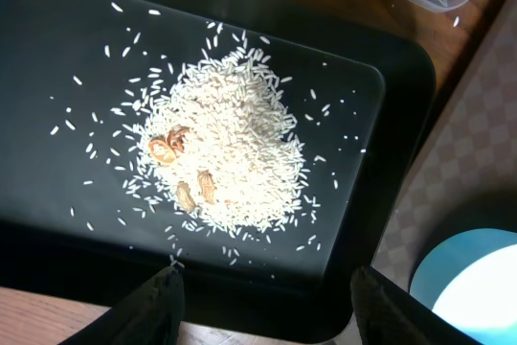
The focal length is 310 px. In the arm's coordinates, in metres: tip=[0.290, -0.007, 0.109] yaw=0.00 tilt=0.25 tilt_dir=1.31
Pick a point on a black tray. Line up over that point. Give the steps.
Black tray: pixel (30, 249)
Where the gripper would land: (253, 189)
Gap right in the image ≈ -0.148 m
Gap up in the image ≈ -0.043 m
Image right, in the arm's axes = (cos(yaw), sin(yaw)) = (cos(0.00), sin(0.00)) = (1.000, 0.000)
Image up, in the arm's axes = (-sin(yaw), cos(yaw)) = (0.000, 1.000)
Move = gap right * image right + gap up * image up = -0.148 * (1.000, 0.000) + (-0.043) * (0.000, 1.000) = (-0.148, -0.043) m
Target = tip + move = (0.290, -0.007) + (-0.148, -0.043) = (0.142, -0.050) m
Distance to move = sqrt((-0.148)^2 + (-0.043)^2) = 0.154 m
Lined up to begin with (within 0.02 m)? 0.154 >= 0.02, so no
